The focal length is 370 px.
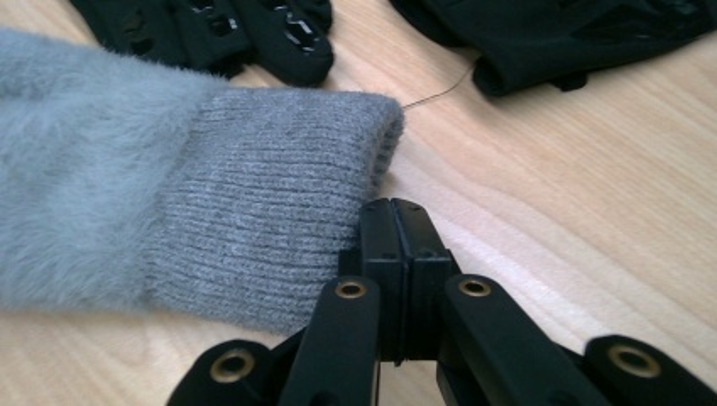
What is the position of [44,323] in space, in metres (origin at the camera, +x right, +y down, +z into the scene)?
(-0.104, 0.041, 0.122)

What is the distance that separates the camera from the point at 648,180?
0.141 metres

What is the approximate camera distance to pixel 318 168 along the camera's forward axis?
0.100 meters

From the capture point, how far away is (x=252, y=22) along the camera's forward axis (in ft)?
0.519

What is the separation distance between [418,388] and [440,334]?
4.9 centimetres

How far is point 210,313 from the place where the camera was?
0.348 ft

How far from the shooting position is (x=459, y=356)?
0.217ft

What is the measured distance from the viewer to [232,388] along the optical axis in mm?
52

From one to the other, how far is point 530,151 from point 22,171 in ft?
0.605

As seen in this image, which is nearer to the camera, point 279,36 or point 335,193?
point 335,193

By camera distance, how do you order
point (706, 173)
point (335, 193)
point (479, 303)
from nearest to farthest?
point (479, 303), point (335, 193), point (706, 173)

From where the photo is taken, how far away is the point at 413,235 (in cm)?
8.4

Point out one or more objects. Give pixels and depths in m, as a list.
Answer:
- ribbed cuff (279, 210): 0.113 m

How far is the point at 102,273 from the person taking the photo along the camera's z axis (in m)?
0.110

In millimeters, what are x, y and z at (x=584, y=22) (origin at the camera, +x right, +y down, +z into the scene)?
(100, -79, 161)

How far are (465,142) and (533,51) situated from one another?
0.045m

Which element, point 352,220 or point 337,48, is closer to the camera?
point 352,220

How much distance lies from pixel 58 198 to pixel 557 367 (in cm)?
15.1
